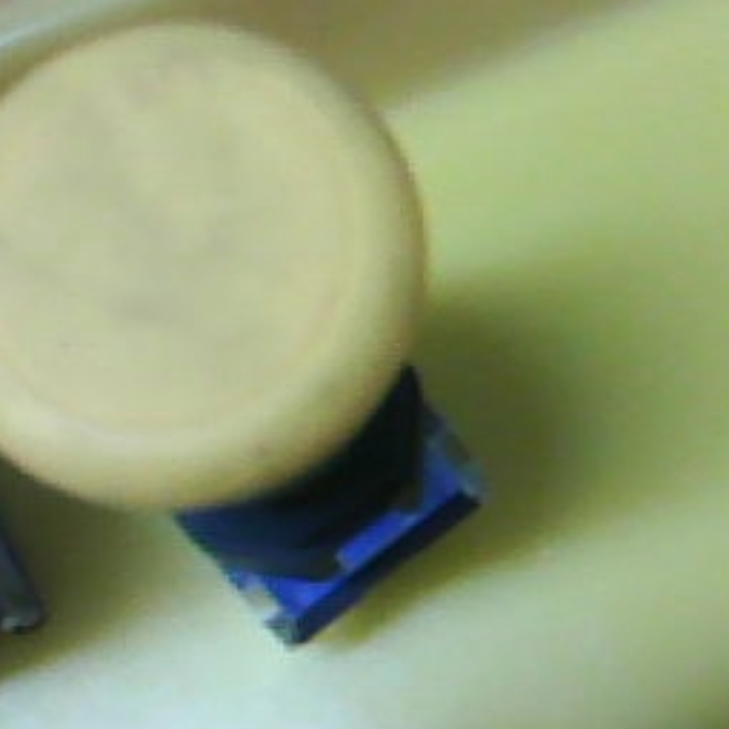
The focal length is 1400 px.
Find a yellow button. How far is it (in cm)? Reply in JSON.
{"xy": [172, 247], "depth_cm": 10.5}
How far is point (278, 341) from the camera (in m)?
0.10
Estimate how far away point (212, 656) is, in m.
0.18
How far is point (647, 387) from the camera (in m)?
0.18
